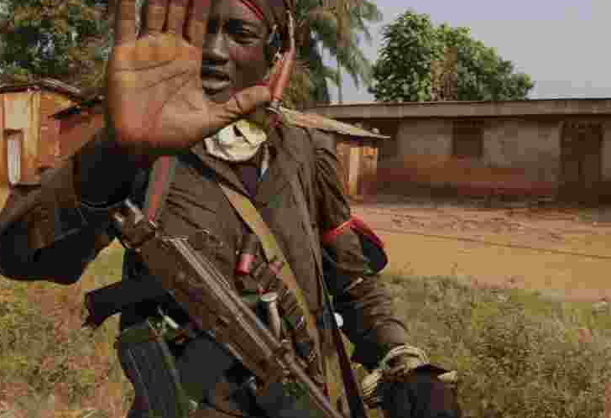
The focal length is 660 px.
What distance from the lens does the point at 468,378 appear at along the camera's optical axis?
12.1ft

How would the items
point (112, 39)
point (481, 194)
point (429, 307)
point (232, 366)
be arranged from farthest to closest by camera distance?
point (481, 194) → point (429, 307) → point (232, 366) → point (112, 39)

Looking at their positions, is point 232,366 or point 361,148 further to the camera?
point 361,148

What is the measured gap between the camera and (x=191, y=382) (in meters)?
1.34

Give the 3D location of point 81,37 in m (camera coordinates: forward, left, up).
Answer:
(23.21, 7.74, 5.95)

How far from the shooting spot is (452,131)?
2030 cm

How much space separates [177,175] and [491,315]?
3.97 m

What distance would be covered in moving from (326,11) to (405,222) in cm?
1003

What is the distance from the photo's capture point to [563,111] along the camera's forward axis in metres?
18.1

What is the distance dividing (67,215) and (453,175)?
19.8m

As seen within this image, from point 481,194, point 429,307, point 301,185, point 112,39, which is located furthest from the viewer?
point 481,194

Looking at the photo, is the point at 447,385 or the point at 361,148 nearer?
the point at 447,385

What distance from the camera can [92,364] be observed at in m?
4.31

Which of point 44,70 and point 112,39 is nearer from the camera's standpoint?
point 112,39

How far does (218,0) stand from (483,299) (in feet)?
16.7

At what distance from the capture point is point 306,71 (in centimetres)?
2110

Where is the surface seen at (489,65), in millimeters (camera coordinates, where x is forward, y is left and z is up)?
(32868, -9192, 7136)

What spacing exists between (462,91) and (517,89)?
5439 millimetres

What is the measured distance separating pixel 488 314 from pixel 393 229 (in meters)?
7.85

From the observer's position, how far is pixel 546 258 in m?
9.48

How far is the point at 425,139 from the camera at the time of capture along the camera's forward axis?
20.9 meters

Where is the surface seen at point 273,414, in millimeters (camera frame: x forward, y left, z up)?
(1421, 68, -438)

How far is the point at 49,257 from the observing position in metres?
1.37
